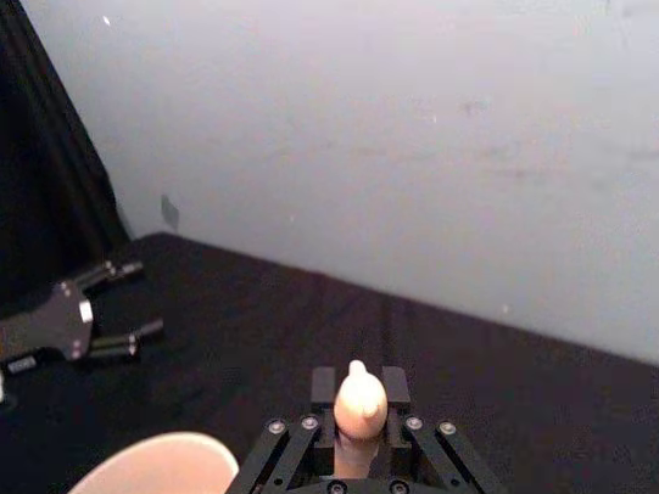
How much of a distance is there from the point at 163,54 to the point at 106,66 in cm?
17.8

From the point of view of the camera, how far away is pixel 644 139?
1.058 feet

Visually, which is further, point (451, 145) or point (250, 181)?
point (250, 181)

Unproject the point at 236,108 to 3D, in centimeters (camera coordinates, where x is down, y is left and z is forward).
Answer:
(-17.4, 11.6, 59.8)

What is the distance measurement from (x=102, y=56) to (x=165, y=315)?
0.433m

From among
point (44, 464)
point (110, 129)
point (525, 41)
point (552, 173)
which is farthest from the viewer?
point (110, 129)

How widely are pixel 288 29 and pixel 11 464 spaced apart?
0.497 metres

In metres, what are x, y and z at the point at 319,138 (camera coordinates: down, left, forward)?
(-0.121, 0.011, 0.529)

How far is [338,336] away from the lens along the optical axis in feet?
1.693

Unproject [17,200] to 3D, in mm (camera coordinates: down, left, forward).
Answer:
(-90, 597, 916)

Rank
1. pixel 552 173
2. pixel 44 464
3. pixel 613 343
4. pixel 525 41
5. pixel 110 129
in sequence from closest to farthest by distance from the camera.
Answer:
1. pixel 525 41
2. pixel 552 173
3. pixel 613 343
4. pixel 44 464
5. pixel 110 129

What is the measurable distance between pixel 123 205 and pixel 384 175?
2.275 feet

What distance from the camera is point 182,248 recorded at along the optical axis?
82.2 cm

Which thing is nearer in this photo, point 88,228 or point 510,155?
point 510,155

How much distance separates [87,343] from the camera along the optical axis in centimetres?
38.7

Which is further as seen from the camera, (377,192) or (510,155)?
(377,192)

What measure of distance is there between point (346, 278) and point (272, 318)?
4.33 inches

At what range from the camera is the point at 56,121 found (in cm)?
89.9

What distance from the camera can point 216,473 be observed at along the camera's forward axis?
13.07 inches

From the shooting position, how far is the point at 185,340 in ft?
1.895

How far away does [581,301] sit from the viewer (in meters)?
0.415

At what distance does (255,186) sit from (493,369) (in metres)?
0.388

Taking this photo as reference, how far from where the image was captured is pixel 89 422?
0.486 m
